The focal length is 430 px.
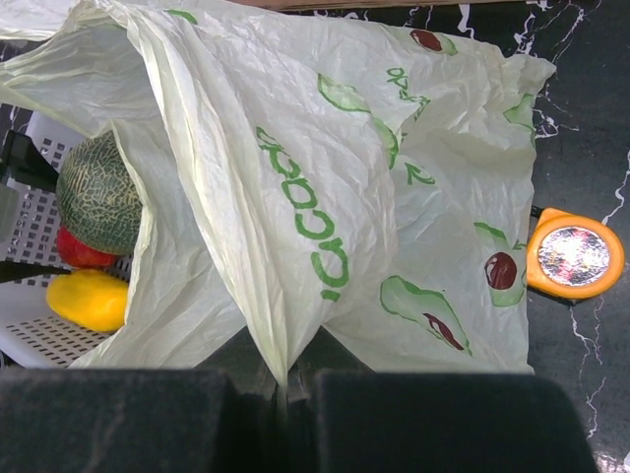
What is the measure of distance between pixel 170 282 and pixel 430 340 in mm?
136

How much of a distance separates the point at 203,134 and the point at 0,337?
0.422m

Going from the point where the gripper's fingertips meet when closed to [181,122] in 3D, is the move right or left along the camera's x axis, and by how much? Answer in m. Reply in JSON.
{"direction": "left", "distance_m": 0.024}

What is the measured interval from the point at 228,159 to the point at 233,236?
0.021m

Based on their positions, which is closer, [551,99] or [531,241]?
[531,241]

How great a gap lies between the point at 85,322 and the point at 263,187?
0.401m

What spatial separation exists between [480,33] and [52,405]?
16.27 inches

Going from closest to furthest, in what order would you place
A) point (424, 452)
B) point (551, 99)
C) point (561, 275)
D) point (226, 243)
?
point (424, 452) < point (226, 243) < point (561, 275) < point (551, 99)

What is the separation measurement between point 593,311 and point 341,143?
266mm

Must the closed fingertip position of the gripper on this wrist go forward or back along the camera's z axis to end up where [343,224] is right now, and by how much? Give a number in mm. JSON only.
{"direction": "back", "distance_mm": 38}

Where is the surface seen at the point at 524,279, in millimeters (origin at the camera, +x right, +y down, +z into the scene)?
(138, 28, 289)

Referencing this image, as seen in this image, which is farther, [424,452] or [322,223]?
[322,223]

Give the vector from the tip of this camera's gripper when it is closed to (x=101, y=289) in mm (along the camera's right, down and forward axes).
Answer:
(-206, 33, 271)

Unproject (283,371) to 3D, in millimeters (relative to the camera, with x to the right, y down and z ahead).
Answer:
(-6, 25, 78)

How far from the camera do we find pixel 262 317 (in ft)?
0.300

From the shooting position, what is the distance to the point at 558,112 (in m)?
0.332

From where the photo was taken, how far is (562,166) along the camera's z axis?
32.4cm

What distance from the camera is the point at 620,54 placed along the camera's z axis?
12.66 inches

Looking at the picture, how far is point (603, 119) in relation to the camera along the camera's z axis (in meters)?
0.319

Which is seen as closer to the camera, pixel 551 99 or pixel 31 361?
pixel 551 99

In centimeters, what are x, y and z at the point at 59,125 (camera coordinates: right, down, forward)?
(-28.0, -12.1, 45.0)

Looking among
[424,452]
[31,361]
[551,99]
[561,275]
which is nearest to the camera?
[424,452]

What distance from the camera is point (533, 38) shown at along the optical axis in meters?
0.348

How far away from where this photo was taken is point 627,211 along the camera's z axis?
0.303 meters

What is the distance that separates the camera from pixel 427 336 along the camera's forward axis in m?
0.189

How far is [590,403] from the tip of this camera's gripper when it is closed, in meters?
0.258

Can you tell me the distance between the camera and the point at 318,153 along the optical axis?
0.388 ft
